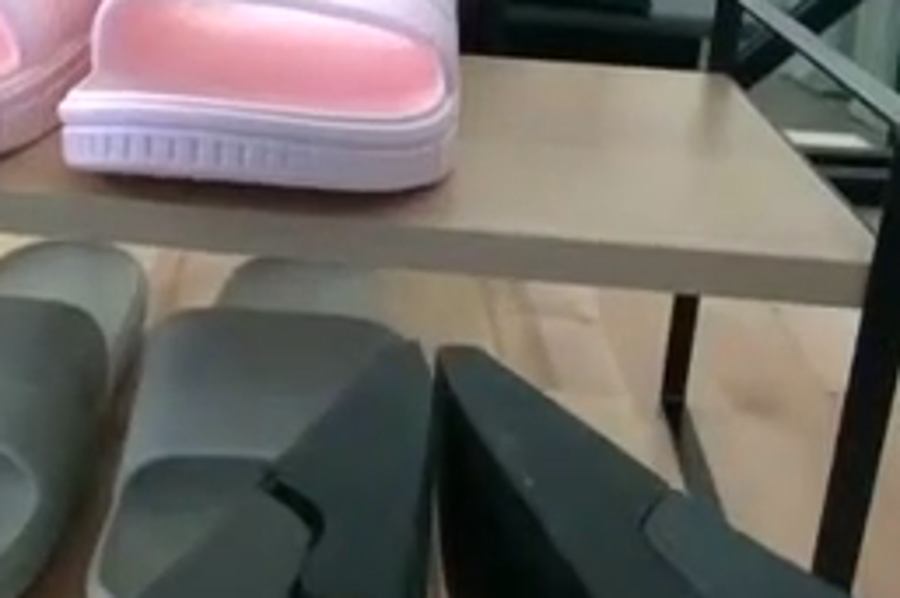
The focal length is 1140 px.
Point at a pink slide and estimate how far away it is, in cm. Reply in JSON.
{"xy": [274, 29], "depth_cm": 29.8}
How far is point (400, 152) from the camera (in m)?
0.307
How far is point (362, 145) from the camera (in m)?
0.302
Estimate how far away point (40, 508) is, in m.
0.348
